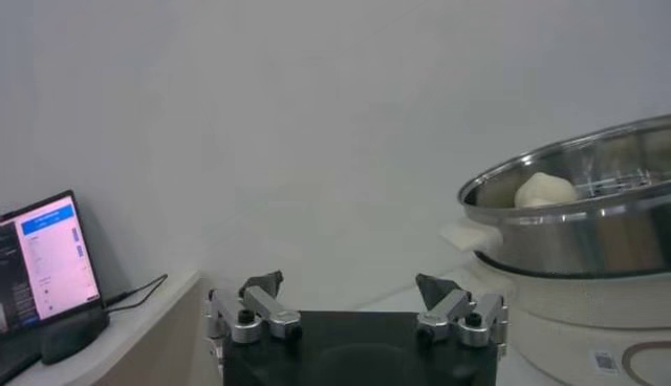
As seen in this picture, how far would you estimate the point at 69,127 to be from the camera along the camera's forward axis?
0.695 meters

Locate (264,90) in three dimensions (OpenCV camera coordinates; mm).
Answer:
(-143, -206, 683)

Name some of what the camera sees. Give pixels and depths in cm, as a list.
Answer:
- baozi (545, 190): 46.4 cm
- steamer (587, 227): 29.3 cm

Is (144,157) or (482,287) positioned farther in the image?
(144,157)

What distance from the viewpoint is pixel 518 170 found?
514mm

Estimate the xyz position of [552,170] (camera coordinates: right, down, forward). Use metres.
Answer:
(0.318, -0.036, 0.506)

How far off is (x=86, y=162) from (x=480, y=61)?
0.826m

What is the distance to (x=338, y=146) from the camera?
69.8 centimetres

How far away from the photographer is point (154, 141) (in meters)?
0.697

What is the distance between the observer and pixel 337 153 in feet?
2.295

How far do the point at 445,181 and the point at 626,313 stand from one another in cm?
42.9

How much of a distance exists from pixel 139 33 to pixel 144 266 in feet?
1.564

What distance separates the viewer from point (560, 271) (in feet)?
1.053

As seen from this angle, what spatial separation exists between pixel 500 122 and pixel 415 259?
0.329 meters

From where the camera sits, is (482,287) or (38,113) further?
(38,113)

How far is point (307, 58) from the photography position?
2.213 feet

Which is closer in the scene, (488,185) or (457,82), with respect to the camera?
(488,185)

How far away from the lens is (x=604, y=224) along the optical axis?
28.7 centimetres
